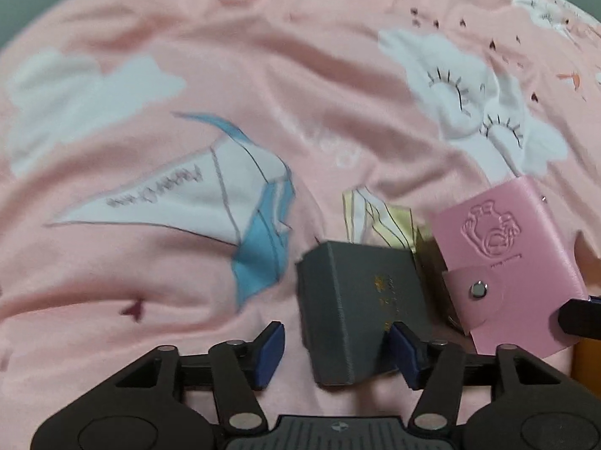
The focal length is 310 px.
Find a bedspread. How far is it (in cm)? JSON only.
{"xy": [169, 100], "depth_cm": 14.0}
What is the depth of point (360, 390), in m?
0.154
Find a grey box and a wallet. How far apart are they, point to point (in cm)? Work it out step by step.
Grey box: at (359, 306), depth ≈ 13.6 cm
Wallet: at (507, 269), depth ≈ 14.9 cm
Gap in the image plane ≈ 8.2 cm
Depth gap = 14.9 − 13.6 = 1.3 cm
Distance = √(gap in the image plane² + depth gap²) = √(8.2² + 1.3²) = 8.3 cm
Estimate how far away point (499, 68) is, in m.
0.290
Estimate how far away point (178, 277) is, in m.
0.114
